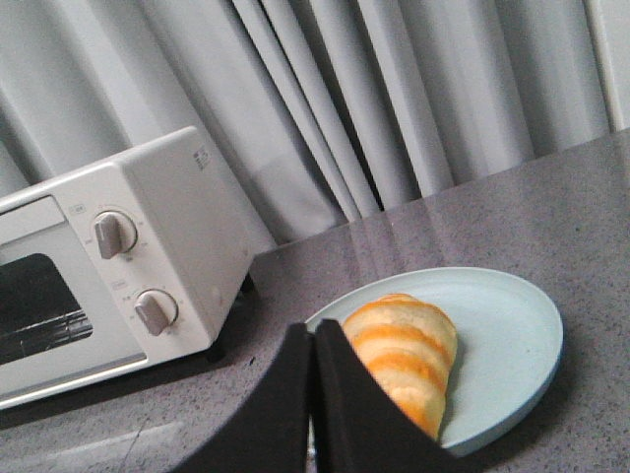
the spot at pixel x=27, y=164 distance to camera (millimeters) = 734
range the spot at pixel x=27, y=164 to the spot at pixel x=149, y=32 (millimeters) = 278
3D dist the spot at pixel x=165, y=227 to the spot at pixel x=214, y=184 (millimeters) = 143
